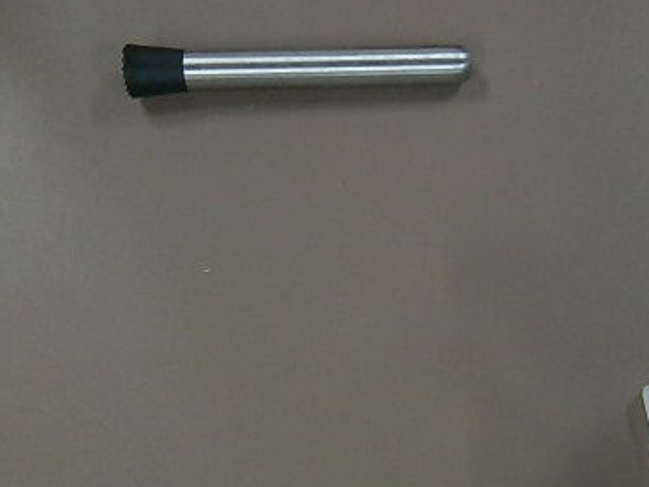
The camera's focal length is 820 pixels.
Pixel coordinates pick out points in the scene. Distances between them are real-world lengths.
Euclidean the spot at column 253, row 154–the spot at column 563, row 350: 218 millimetres.
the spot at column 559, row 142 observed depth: 498 millimetres.
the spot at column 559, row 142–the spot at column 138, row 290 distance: 267 millimetres.
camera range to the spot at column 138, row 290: 486 millimetres.
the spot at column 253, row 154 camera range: 507 millimetres.
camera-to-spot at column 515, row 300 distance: 471 millimetres.
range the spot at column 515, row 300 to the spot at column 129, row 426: 231 millimetres.
